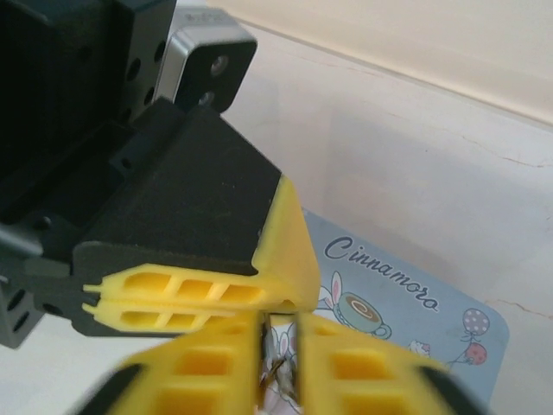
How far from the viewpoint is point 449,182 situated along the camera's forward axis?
362mm

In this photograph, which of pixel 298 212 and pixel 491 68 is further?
pixel 491 68

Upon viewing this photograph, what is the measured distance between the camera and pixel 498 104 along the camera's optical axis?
1.419ft

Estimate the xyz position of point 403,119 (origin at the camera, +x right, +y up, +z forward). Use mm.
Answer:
(160, 109, 419)

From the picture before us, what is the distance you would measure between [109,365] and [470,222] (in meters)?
0.356

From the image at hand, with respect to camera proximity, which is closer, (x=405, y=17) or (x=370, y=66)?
(x=405, y=17)

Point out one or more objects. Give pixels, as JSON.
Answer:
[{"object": "key", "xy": [276, 371]}]

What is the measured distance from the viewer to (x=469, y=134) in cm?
39.9

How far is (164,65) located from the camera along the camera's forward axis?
123mm

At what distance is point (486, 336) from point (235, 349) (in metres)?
0.202

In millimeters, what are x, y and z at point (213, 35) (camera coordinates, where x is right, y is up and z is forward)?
(-23, 65, 128)

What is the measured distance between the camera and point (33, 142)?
2.99 inches

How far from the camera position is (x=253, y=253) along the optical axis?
78 mm

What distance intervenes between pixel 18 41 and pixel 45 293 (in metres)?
0.054

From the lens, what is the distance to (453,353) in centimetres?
20.3

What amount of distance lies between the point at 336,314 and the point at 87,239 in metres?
0.185

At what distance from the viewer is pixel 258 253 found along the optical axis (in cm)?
7.9

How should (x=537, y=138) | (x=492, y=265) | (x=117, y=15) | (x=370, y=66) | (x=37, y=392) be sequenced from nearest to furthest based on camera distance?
(x=117, y=15) → (x=37, y=392) → (x=492, y=265) → (x=537, y=138) → (x=370, y=66)
